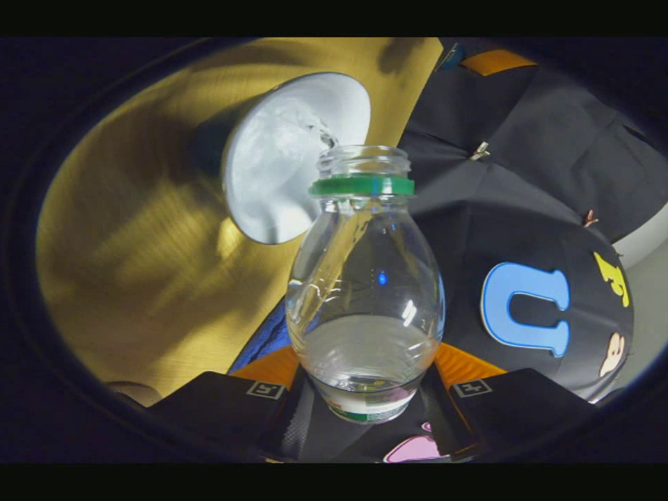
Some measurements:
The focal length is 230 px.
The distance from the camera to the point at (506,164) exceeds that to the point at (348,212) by 0.376 metres.
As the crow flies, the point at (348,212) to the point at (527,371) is 0.112 metres.
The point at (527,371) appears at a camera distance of 0.055 metres.
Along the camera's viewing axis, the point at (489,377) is 0.063 metres out.
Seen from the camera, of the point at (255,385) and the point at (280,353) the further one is the point at (280,353).
